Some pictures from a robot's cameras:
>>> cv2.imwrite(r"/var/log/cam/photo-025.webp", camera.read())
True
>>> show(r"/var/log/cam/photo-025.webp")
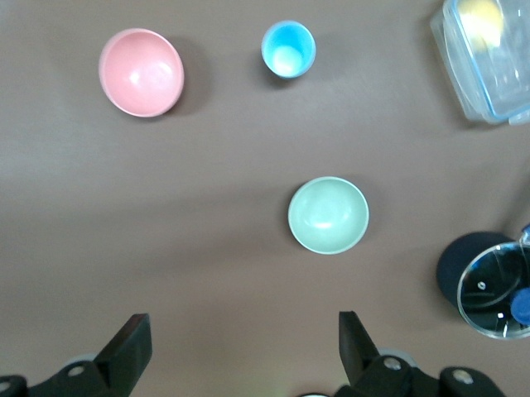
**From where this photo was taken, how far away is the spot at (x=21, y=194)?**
61.5 centimeters.

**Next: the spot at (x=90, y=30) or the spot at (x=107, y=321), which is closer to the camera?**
The spot at (x=90, y=30).

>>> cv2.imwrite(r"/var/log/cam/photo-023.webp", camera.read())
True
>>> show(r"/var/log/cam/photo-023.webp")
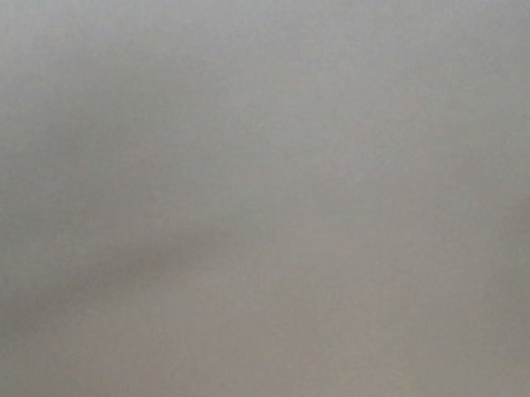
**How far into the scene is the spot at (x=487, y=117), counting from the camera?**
50.3 centimeters.

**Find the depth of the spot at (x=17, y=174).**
47.0 centimeters.

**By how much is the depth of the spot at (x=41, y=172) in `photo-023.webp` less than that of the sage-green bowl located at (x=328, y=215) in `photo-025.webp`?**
12.3 centimeters.

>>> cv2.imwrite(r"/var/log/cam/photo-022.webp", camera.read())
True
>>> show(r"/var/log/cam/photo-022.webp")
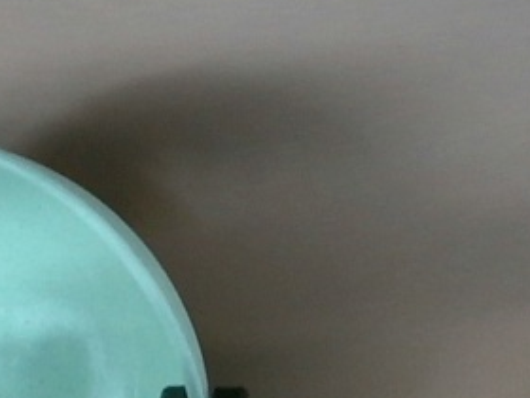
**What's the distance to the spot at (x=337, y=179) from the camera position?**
21.8 centimeters.

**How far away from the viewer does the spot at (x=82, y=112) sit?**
21.3 centimeters.

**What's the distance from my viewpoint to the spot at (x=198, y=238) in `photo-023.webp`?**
50.2 centimeters.

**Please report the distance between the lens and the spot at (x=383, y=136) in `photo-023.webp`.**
49.6 centimeters.

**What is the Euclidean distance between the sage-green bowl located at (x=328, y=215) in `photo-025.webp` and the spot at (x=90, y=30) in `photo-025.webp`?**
53.4 centimeters.

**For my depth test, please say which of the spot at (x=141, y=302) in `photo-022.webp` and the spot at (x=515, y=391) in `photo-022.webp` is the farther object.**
The spot at (x=515, y=391) in `photo-022.webp`.

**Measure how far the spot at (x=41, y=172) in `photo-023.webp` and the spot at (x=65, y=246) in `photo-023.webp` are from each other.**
5.3 centimeters.

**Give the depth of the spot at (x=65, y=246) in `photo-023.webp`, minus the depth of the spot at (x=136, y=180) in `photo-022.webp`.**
27.1 centimeters.

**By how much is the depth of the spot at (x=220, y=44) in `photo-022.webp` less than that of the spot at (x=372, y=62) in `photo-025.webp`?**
33.3 centimeters.

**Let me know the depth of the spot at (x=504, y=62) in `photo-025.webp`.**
49.6 centimeters.

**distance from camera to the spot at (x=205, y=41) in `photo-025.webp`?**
54.7 centimeters.

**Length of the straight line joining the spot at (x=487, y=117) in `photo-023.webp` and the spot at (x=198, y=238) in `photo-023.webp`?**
21.5 centimeters.

